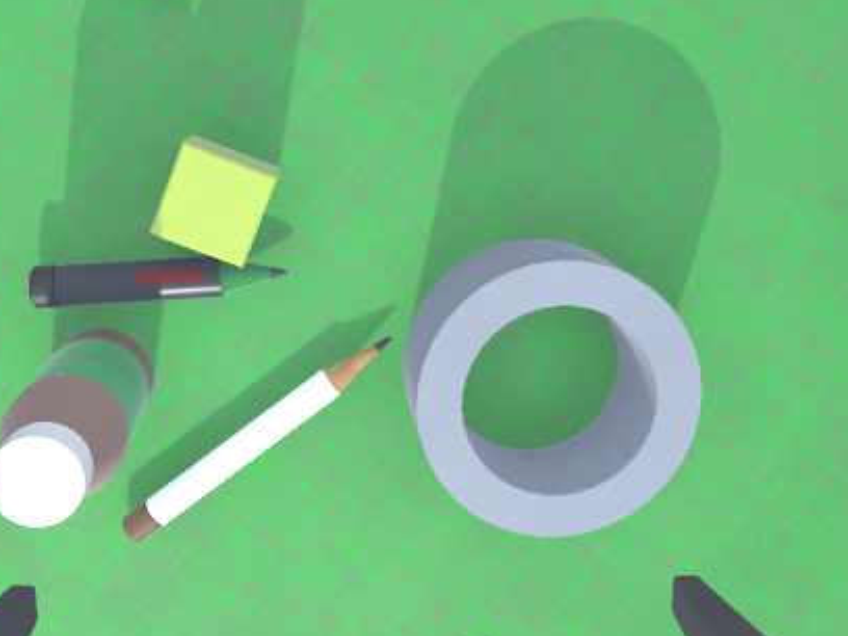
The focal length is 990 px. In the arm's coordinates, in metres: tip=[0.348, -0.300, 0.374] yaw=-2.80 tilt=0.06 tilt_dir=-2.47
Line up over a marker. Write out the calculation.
Marker: pixel (142, 281)
Where the gripper would land: (317, 246)
Offset right in the picture: about -0.069 m
Offset up in the picture: about -0.010 m
Picture right, in the arm's axes = (cos(yaw), sin(yaw)) = (cos(-2.80), sin(-2.80)) = (-0.942, -0.335)
Picture up, in the arm's axes = (-sin(yaw), cos(yaw)) = (0.335, -0.942)
Move = offset right * picture right + offset up * picture up = -0.069 * (-0.942, -0.335) + (-0.010) * (0.335, -0.942) = (0.062, 0.033) m
New position = tip + move = (0.348, -0.300) + (0.062, 0.033) = (0.410, -0.267) m
Length of the move = sqrt(0.062^2 + 0.033^2) = 0.070 m
Lined up before moving (within 0.02 m)? 0.070 >= 0.02, so no
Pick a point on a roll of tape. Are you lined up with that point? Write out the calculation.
Roll of tape: pixel (595, 456)
Where the gripper would land: (317, 246)
Offset right in the picture: about 0.112 m
Offset up in the picture: about -0.085 m
Picture right, in the arm's axes = (cos(yaw), sin(yaw)) = (cos(-2.80), sin(-2.80)) = (-0.942, -0.335)
Picture up, in the arm's axes = (-sin(yaw), cos(yaw)) = (0.335, -0.942)
Move = offset right * picture right + offset up * picture up = 0.112 * (-0.942, -0.335) + (-0.085) * (0.335, -0.942) = (-0.134, 0.043) m
New position = tip + move = (0.348, -0.300) + (-0.134, 0.043) = (0.214, -0.257) m
Length of the move = sqrt((-0.134)^2 + 0.043^2) = 0.141 m
Lined up (within 0.02 m)? 0.141 >= 0.02, so no
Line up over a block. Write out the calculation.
Block: pixel (215, 200)
Where the gripper would land: (317, 246)
Offset right in the picture: about -0.038 m
Offset up in the picture: about 0.024 m
Picture right, in the arm's axes = (cos(yaw), sin(yaw)) = (cos(-2.80), sin(-2.80)) = (-0.942, -0.335)
Picture up, in the arm's axes = (-sin(yaw), cos(yaw)) = (0.335, -0.942)
Move = offset right * picture right + offset up * picture up = -0.038 * (-0.942, -0.335) + 0.024 * (0.335, -0.942) = (0.044, -0.010) m
New position = tip + move = (0.348, -0.300) + (0.044, -0.010) = (0.392, -0.310) m
Length of the move = sqrt(0.044^2 + (-0.010)^2) = 0.045 m
Lined up before moving (within 0.02 m)? 0.045 >= 0.02, so no
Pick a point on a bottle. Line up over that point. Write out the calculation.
Bottle: pixel (69, 427)
Where the gripper would land: (317, 246)
Offset right in the picture: about -0.083 m
Offset up in the picture: about -0.042 m
Picture right, in the arm's axes = (cos(yaw), sin(yaw)) = (cos(-2.80), sin(-2.80)) = (-0.942, -0.335)
Picture up, in the arm's axes = (-sin(yaw), cos(yaw)) = (0.335, -0.942)
Move = offset right * picture right + offset up * picture up = -0.083 * (-0.942, -0.335) + (-0.042) * (0.335, -0.942) = (0.064, 0.067) m
New position = tip + move = (0.348, -0.300) + (0.064, 0.067) = (0.412, -0.233) m
Length of the move = sqrt(0.064^2 + 0.067^2) = 0.093 m
Lined up before moving (within 0.02 m)? 0.093 >= 0.02, so no
